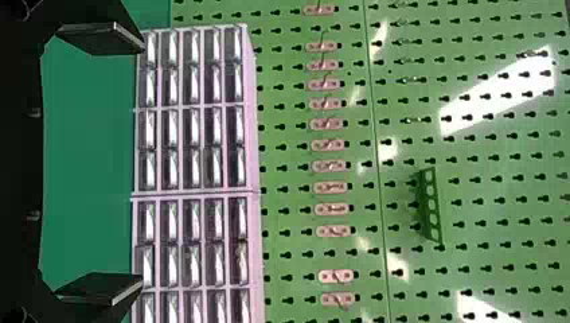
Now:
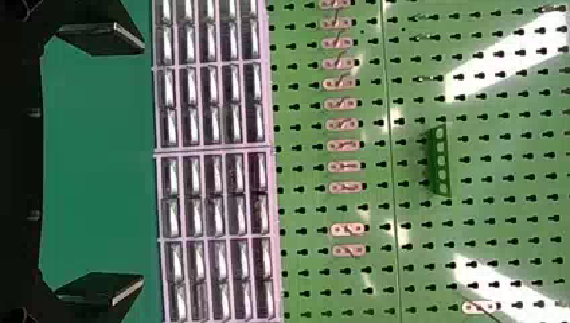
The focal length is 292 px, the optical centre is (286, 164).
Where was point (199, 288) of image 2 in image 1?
out of view
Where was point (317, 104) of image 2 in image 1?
[305, 144]
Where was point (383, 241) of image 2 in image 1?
[374, 289]
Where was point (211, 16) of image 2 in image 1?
[196, 60]
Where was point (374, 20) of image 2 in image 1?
[361, 63]
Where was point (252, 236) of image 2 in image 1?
[230, 287]
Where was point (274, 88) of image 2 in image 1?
[261, 128]
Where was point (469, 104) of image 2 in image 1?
[459, 145]
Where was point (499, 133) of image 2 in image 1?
[490, 176]
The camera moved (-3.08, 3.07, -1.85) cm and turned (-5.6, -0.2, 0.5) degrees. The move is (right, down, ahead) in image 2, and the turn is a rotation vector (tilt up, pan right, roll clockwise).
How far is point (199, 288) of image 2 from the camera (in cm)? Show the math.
In image 1: out of view, so can't triangulate
Estimated depth ≈ 54.5 cm
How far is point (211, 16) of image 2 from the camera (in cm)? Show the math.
In image 1: (196, 60)
Lens distortion: small
Without the rotation = (196, 60) rotated by (5.6, 0.2, -0.5) degrees = (192, 28)
Disparity in x = 192 - 211 = -19 px
Pixels from centre = 192 - 286 = -94 px
Depth = (focal length × move right - pixels from centre × move ahead) / disparity = (292 × (-3.08) - (-94) × (-1.85)) / (-19) = (-899.36 - 173.9) / (-19) = -1073.26 / (-19) = 56.5 cm
